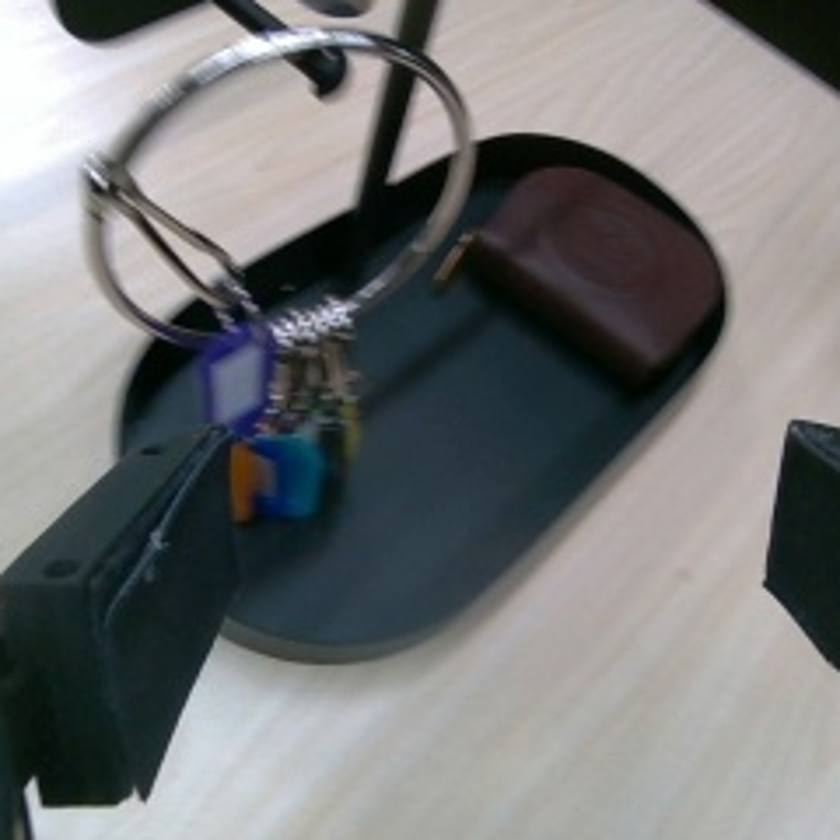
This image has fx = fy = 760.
Not the length, the width: how wide is the brown pouch? Use a full sentence.
Edge to edge, the brown pouch spans 10.5 cm.
Give me the depth of the brown pouch. Use a full sentence.
Along the camera's viewing axis, the brown pouch is 34.3 cm out.
